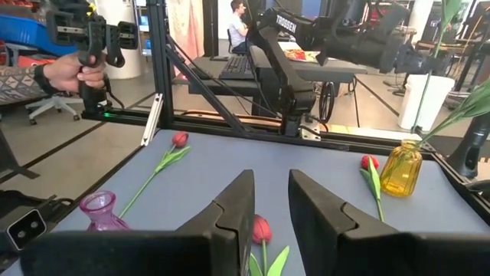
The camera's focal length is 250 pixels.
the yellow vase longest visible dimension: 11.8cm
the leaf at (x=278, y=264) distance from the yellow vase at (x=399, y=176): 31.8cm
